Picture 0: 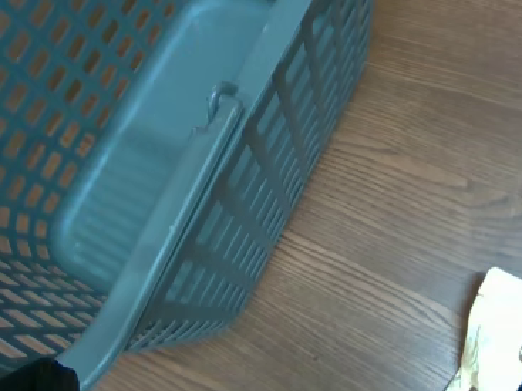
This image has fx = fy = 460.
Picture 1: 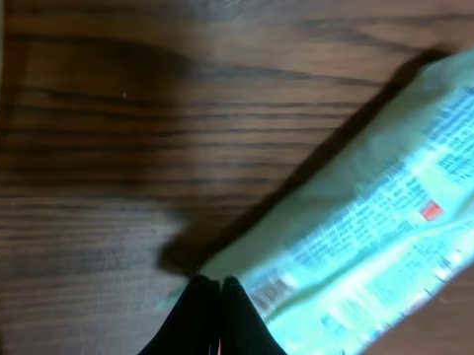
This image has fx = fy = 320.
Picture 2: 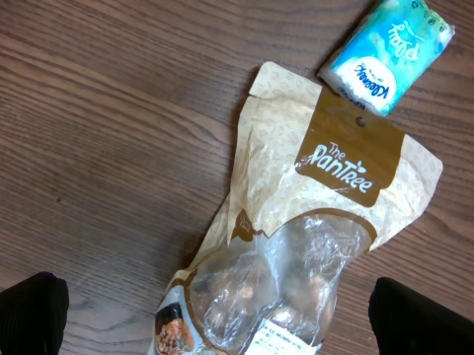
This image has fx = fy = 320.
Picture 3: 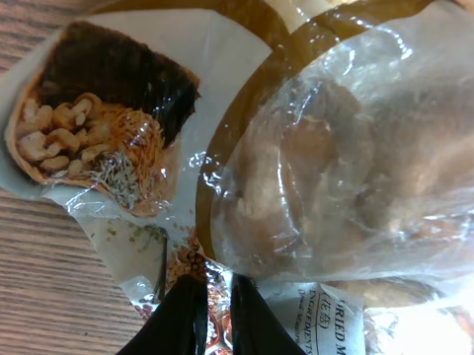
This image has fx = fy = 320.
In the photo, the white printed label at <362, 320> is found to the right of the gripper.
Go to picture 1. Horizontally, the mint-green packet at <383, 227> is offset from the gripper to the right.
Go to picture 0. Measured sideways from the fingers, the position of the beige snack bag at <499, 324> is 6.6 inches to the right.
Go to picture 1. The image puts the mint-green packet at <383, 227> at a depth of 3.8 inches.
